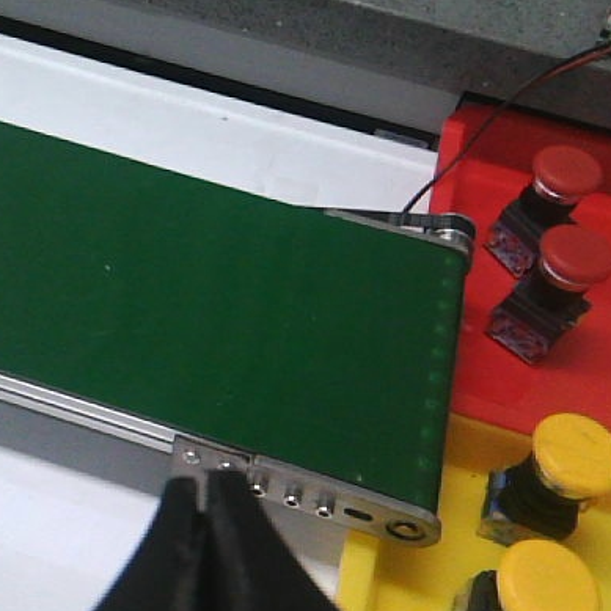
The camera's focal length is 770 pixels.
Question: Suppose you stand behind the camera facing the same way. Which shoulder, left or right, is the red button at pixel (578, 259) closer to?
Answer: right

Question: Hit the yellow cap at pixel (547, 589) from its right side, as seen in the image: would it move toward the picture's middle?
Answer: yes

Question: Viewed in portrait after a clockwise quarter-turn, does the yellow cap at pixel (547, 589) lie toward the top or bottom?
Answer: bottom

